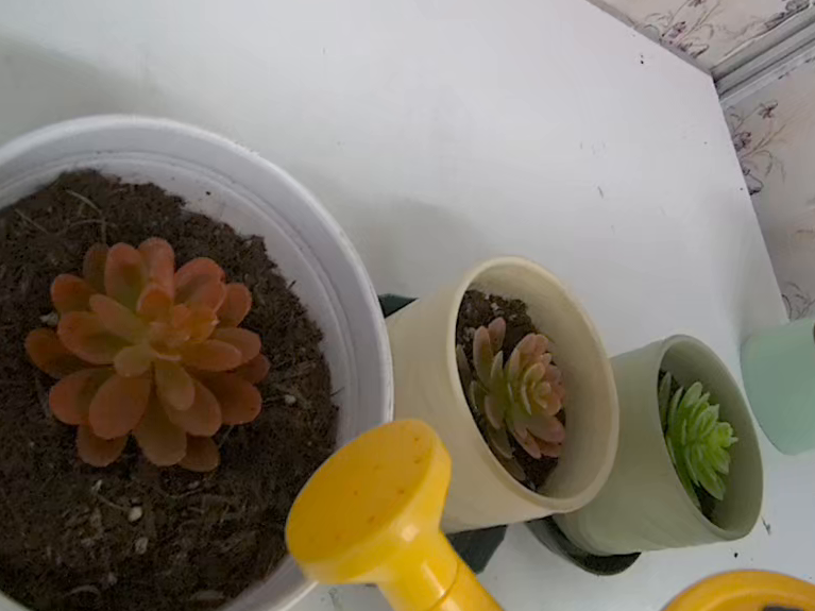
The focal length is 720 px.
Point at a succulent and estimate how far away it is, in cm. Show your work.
Location: (151, 359)
Edge pixels: (142, 450), (151, 239)
Size in pixels = sqrt((151 - 142)^2 + (450 - 239)^2) = 211 px
True size ≈ 5.4 cm
Distance from the camera = focal length * true size / size in pixels = 720 * 5.4 / 211 = 18.4 cm
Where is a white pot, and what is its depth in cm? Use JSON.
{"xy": [172, 155], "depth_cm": 21.9}
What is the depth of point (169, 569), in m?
0.184
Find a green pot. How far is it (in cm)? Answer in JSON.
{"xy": [640, 513], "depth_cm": 36.3}
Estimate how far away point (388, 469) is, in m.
0.169
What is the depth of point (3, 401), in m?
0.179
